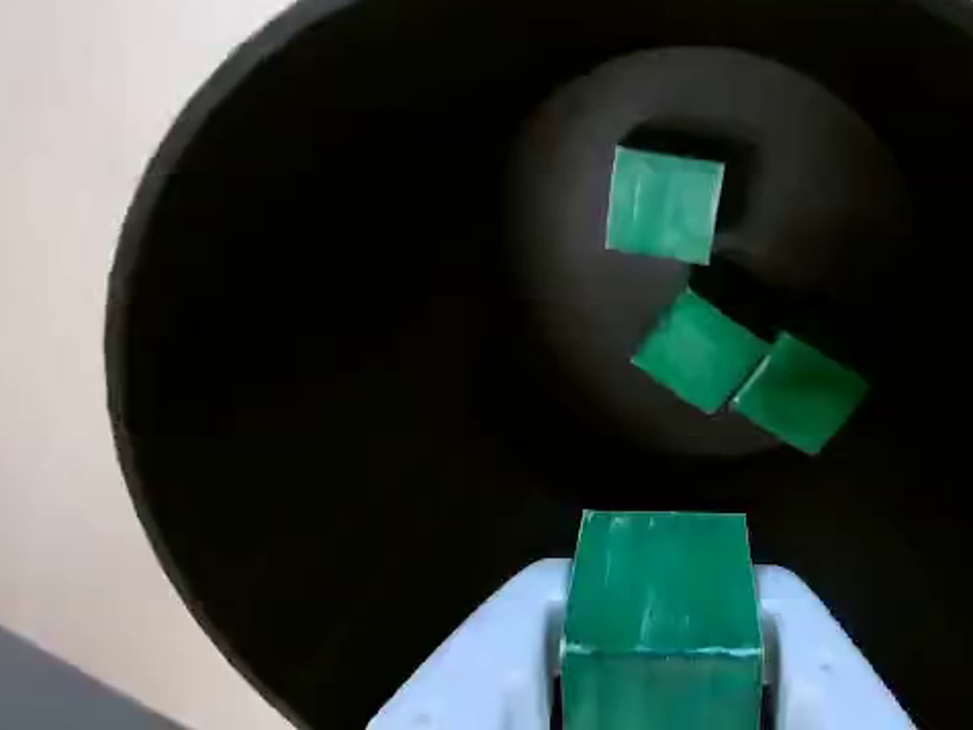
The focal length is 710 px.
What's the range from the camera to the cube near <661, 193>? (in centimeters)
=> 14.7 cm
is the cube near <661, 193> thinner than 1 cm across
Reply YES or NO.
=> NO
